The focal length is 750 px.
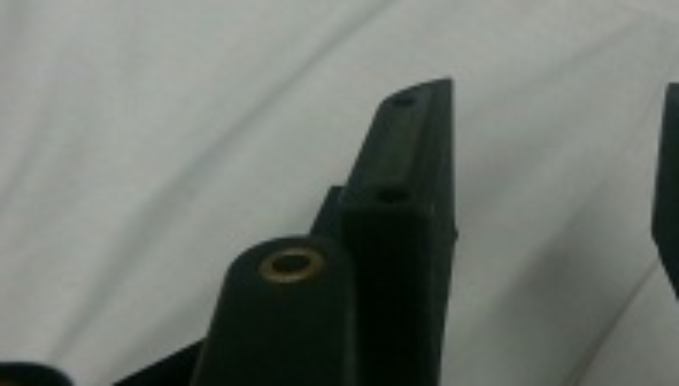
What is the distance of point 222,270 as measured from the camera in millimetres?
141

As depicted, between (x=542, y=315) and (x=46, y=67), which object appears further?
(x=46, y=67)

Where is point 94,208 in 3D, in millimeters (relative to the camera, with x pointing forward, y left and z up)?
(153, 45, -2)

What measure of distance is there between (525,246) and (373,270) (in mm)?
58

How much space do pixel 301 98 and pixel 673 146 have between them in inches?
3.25

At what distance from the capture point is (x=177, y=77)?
162 mm

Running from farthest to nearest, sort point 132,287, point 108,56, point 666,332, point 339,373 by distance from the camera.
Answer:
point 108,56
point 132,287
point 666,332
point 339,373

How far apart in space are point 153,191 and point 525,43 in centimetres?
7.8

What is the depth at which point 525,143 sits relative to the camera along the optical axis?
0.14 m

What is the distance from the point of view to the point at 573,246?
12.8 cm

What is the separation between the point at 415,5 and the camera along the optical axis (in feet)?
0.52

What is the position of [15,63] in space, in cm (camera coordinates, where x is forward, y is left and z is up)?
(17.2, 6.7, 2.8)

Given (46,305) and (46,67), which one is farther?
(46,67)

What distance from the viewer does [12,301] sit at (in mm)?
148

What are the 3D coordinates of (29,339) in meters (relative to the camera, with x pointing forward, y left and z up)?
(0.144, 0.052, -0.025)

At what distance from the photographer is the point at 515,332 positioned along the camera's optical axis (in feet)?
0.41

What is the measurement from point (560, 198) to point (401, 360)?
0.06 m

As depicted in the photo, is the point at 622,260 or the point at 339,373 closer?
the point at 339,373

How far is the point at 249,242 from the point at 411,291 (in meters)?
0.07

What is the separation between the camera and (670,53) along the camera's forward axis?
0.458 ft

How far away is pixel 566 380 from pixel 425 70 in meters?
0.07

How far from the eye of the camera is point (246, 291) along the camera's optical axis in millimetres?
73

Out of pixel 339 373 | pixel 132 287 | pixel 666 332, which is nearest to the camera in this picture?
pixel 339 373
